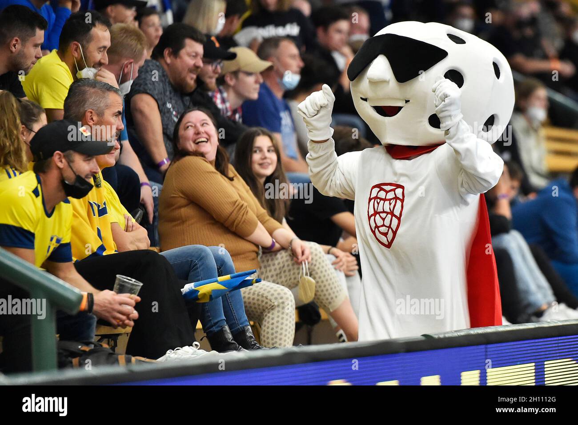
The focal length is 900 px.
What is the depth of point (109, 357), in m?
3.340
